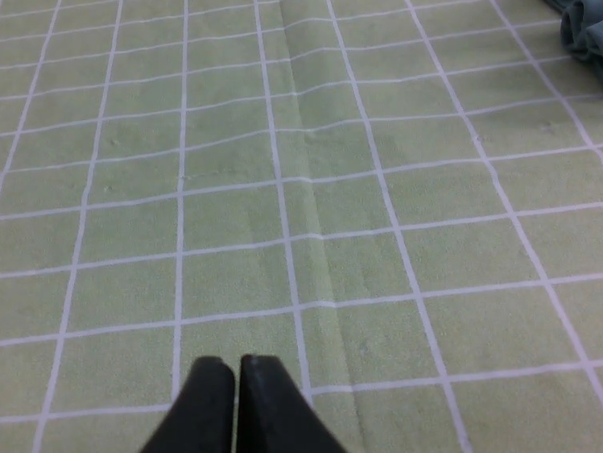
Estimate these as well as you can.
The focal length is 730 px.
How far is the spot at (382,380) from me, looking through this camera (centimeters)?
Close to 26.0 cm.
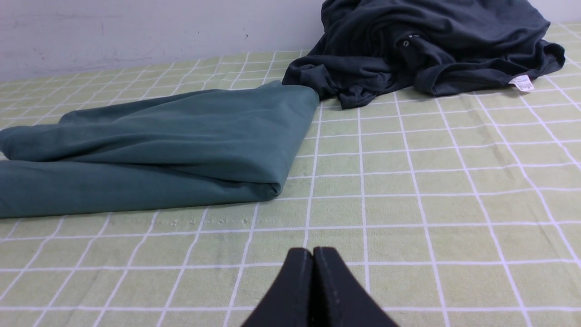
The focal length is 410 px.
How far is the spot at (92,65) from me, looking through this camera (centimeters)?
Close to 80.2 cm.
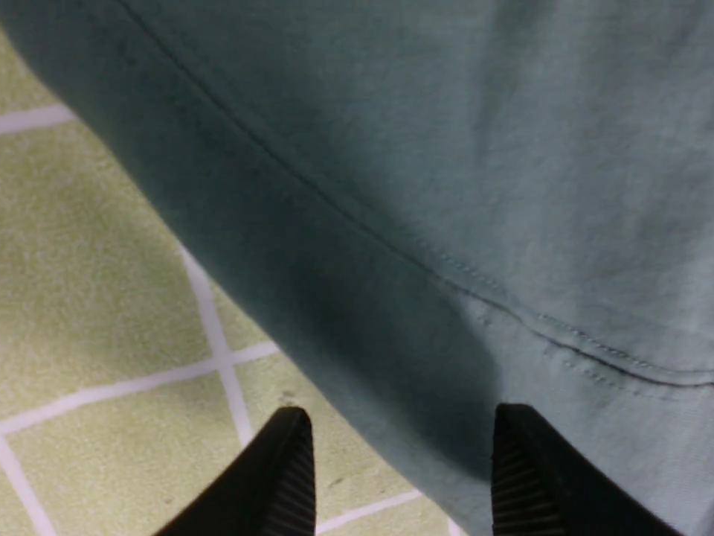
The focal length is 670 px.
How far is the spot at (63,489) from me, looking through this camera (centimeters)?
Close to 13.1 cm.
